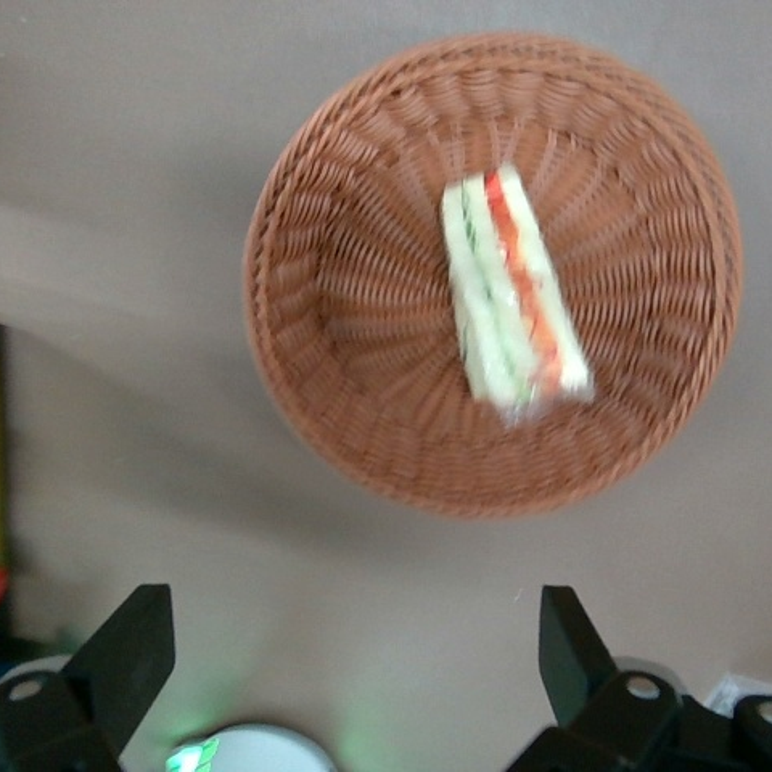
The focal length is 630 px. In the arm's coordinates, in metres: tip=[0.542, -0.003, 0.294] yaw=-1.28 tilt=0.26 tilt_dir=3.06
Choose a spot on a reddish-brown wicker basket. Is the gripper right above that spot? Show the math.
Reddish-brown wicker basket: pixel (340, 290)
Going straight down, the gripper lands at: (426, 309)
Gap right in the image ≈ -0.058 m
Gap up in the image ≈ 0.012 m
Image right, in the arm's axes = (cos(yaw), sin(yaw)) = (cos(-1.28), sin(-1.28)) = (0.287, -0.958)
Image up, in the arm's axes = (-sin(yaw), cos(yaw)) = (0.958, 0.287)
Move = gap right × image right + gap up × image up = -0.058 × (0.287, -0.958) + 0.012 × (0.958, 0.287) = (-0.005, 0.059) m
Goal = tip + move = (0.542, -0.003) + (-0.005, 0.059) = (0.537, 0.056) m
Distance to move = √((-0.005)² + 0.059²) = 0.059 m
Lined up (within 0.02 m)? 0.059 ≥ 0.02, so no
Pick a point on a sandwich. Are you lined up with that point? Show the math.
Sandwich: pixel (512, 290)
Going straight down, the gripper lands at: (426, 309)
Gap right in the image ≈ 0.050 m
Gap up in the image ≈ 0.032 m
Image right, in the arm's axes = (cos(yaw), sin(yaw)) = (cos(-1.28), sin(-1.28)) = (0.287, -0.958)
Image up, in the arm's axes = (-sin(yaw), cos(yaw)) = (0.958, 0.287)
Move = gap right × image right + gap up × image up = 0.050 × (0.287, -0.958) + 0.032 × (0.958, 0.287) = (0.045, -0.039) m
Goal = tip + move = (0.542, -0.003) + (0.045, -0.039) = (0.587, -0.042) m
Distance to move = √(0.045² + (-0.039)²) = 0.060 m
Lined up (within 0.02 m)? 0.060 ≥ 0.02, so no
